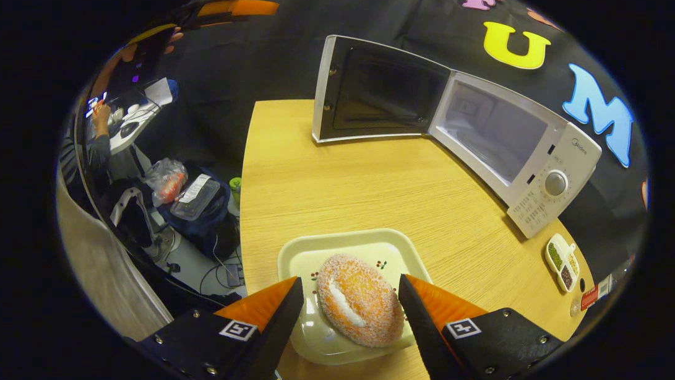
3D dist point (479,91) to point (335,300) (cm)	51.4
lens-to-point (256,317) distance (cm)	8.1
Distance (point (256,317), point (510,177)) (cm)	48.3
point (325,123) distance from point (308,248) (cm)	24.5
camera proximity point (510,177) vs point (335,300)	point (335,300)
closest between point (479,91) and point (281,245)	point (281,245)
